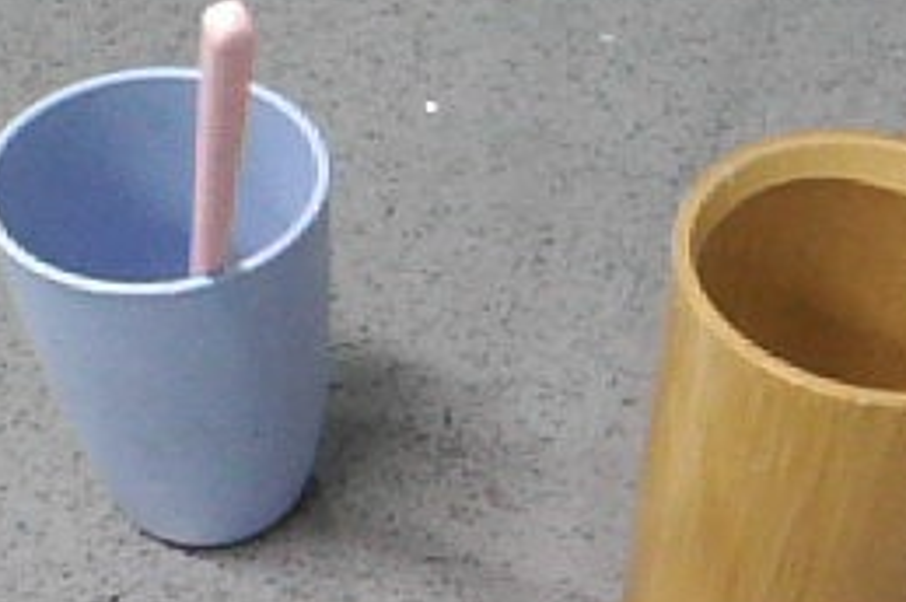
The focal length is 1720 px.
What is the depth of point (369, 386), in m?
0.501
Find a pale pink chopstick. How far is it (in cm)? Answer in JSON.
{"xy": [232, 40], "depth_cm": 27.4}
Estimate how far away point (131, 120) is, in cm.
42.0
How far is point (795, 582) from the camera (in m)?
0.366
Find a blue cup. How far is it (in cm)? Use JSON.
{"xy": [183, 379], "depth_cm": 39.3}
